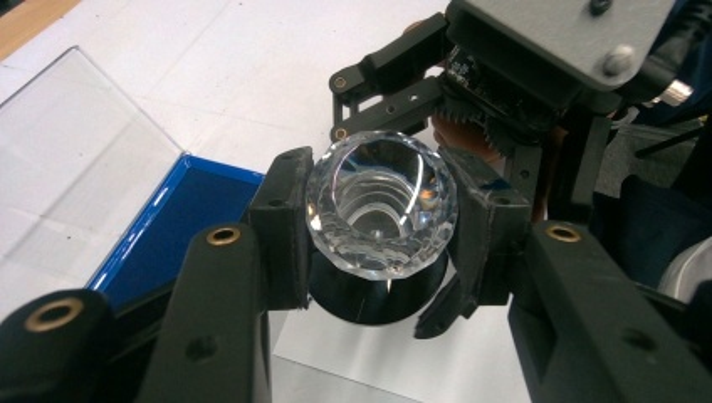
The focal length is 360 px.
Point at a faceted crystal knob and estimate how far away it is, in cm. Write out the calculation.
Pixel: (382, 197)
Endpoints: (381, 131), (381, 279)
Size in pixels = 279 − 131 = 148 px
Physical size ≈ 4.0 cm
Depth = focal length × physical size / size in pixels = 360 × 4.0 / 148 = 9.7 cm
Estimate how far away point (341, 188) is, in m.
0.100
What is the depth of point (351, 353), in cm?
19.4
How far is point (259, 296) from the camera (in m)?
0.066
